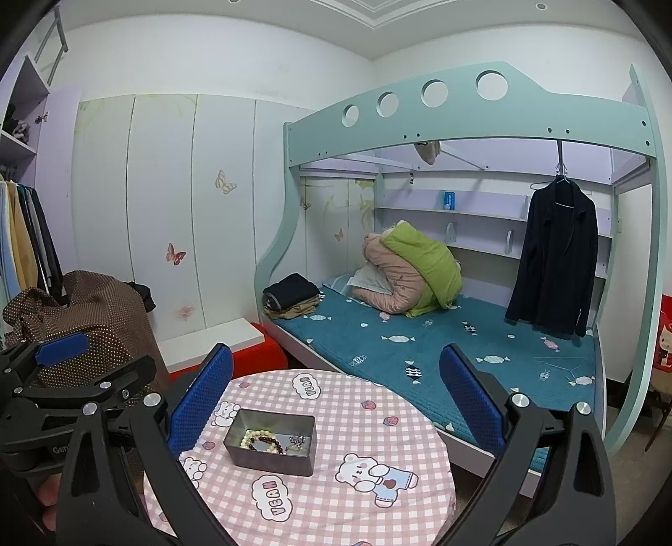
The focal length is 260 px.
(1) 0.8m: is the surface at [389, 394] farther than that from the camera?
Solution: No.
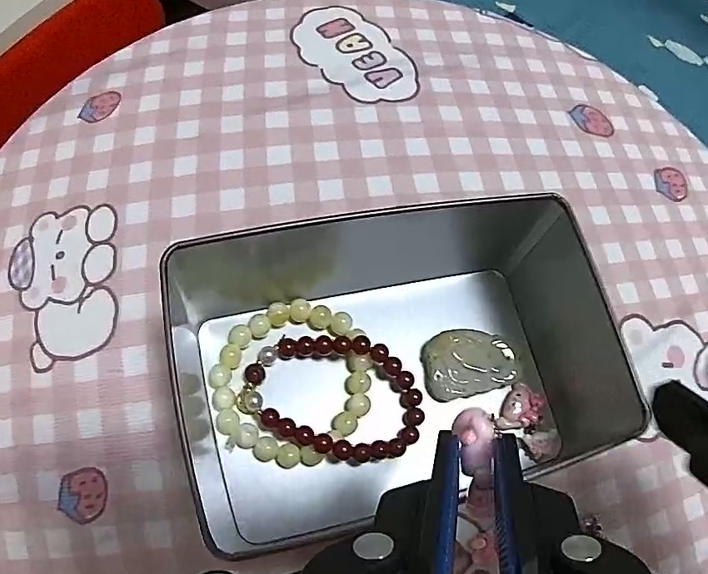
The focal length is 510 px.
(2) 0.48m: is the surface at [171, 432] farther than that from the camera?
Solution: No.
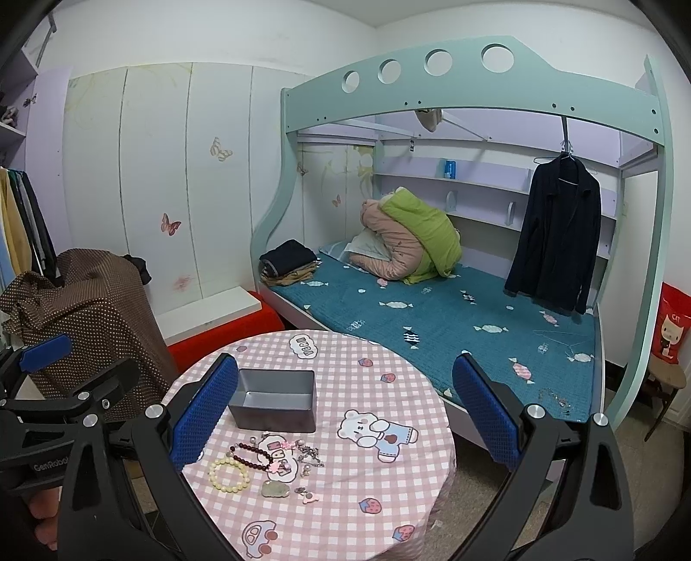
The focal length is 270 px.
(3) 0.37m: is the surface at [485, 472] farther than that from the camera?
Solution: Yes.
